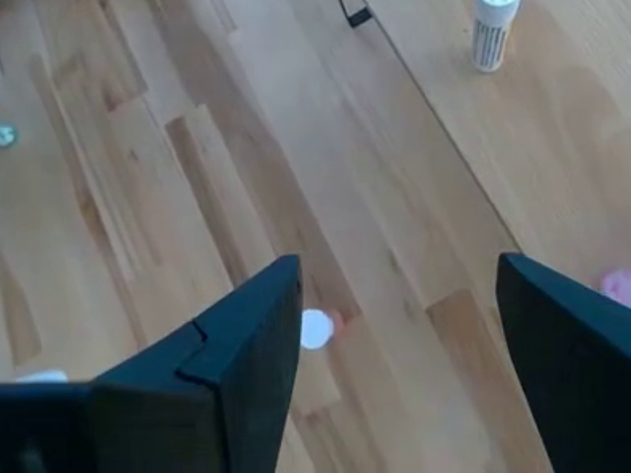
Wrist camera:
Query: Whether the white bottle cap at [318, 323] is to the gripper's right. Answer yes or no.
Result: No
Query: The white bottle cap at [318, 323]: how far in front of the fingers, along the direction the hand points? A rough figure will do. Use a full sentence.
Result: Ignoring sideways offset, the white bottle cap at [318, 323] is ahead of the fingertips along the tool axis by 20 cm.
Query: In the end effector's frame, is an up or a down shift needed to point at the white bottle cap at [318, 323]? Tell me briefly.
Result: Move down.
